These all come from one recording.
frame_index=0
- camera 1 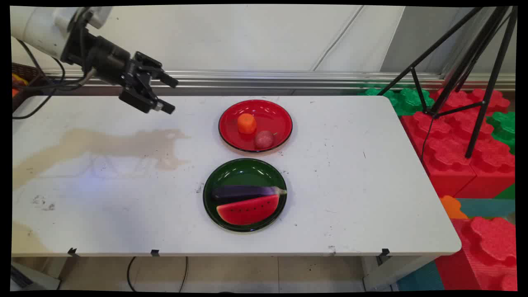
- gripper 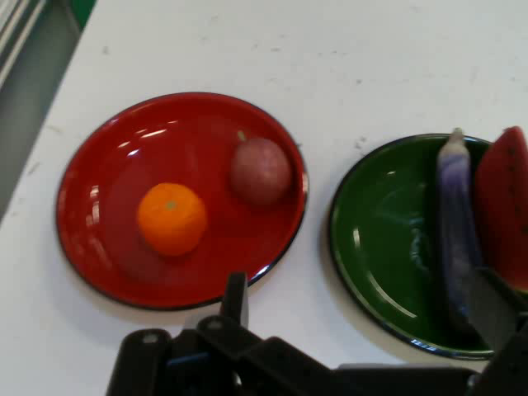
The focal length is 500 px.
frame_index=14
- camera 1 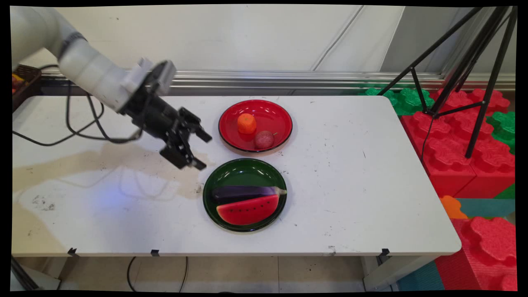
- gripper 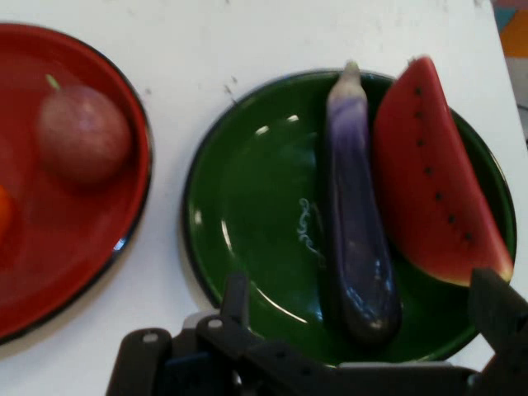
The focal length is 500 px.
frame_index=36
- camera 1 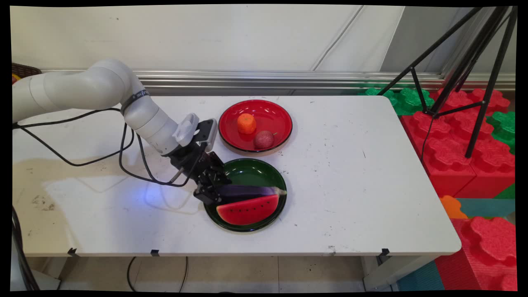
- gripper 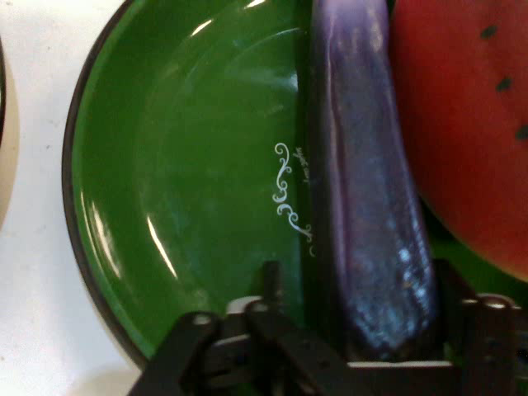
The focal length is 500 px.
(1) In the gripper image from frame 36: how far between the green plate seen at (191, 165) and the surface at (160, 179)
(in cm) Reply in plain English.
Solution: Going straight from the green plate seen at (191, 165) to the surface at (160, 179) covers 1.4 centimetres.
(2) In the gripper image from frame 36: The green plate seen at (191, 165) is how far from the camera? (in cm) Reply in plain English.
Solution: From the lens, the green plate seen at (191, 165) is about 21.0 centimetres away.
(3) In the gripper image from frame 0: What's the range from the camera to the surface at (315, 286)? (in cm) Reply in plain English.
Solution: The surface at (315, 286) sits 46.0 centimetres from the camera.
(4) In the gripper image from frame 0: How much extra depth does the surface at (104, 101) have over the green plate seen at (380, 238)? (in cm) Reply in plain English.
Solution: The front-to-back separation from the green plate seen at (380, 238) back to the surface at (104, 101) is 11.4 centimetres.
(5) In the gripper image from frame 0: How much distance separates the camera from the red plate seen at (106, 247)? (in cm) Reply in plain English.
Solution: Measured from the camera, the red plate seen at (106, 247) is 46.8 centimetres away.
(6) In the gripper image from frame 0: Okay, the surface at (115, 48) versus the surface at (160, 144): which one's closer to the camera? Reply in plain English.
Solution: Between the surface at (115, 48) and the surface at (160, 144), the lens is nearest to the surface at (160, 144).
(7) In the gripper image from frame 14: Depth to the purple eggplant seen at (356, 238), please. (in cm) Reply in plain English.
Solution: Seen from the camera, the purple eggplant seen at (356, 238) lies at a depth of 32.7 centimetres.
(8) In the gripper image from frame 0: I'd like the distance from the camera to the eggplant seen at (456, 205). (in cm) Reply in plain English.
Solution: The z-distance from the camera to the eggplant seen at (456, 205) is 45.0 centimetres.
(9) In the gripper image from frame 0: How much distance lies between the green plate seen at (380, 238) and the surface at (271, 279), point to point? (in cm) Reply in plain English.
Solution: As the crow flies, the green plate seen at (380, 238) to the surface at (271, 279) is 10.8 centimetres.
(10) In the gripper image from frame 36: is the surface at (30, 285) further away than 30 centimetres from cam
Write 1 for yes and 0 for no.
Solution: 0
